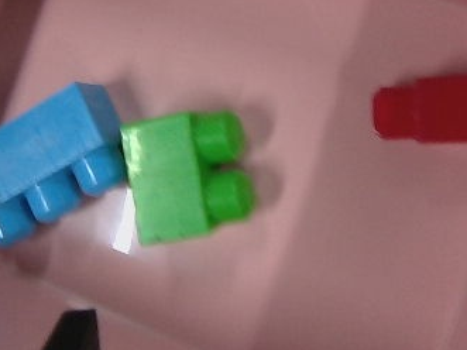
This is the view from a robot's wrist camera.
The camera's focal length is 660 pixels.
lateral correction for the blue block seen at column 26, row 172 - left
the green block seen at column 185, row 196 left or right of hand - left
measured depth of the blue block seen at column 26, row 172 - 35 cm
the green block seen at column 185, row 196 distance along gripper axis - 16 cm
